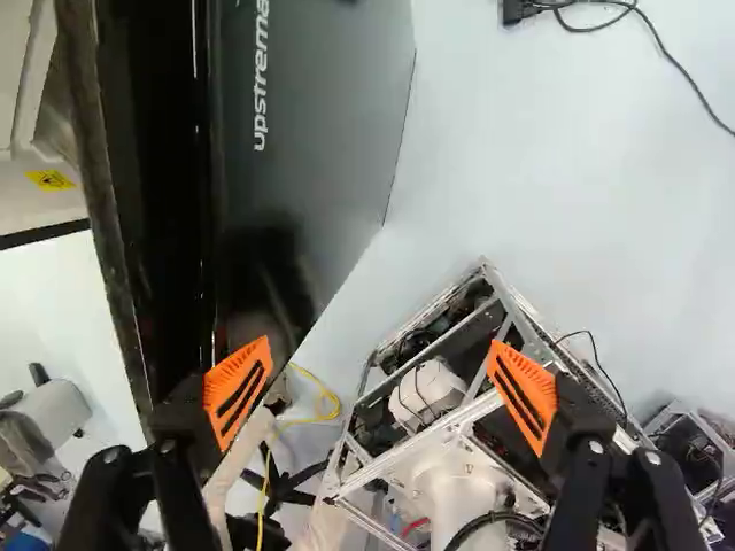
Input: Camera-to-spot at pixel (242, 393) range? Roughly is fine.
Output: 15 centimetres.
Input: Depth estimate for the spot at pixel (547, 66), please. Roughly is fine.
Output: 68 centimetres.
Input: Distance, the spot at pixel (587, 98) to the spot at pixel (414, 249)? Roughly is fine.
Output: 60 centimetres.
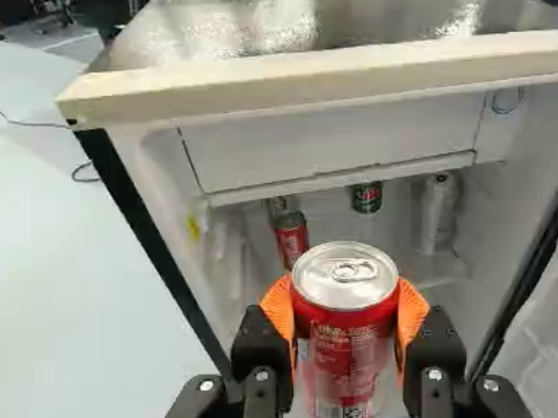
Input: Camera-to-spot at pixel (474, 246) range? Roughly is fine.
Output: 52 centimetres.
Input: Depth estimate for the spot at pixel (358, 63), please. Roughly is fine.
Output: 26 centimetres.
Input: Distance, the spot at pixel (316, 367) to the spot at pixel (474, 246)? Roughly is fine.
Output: 46 centimetres.
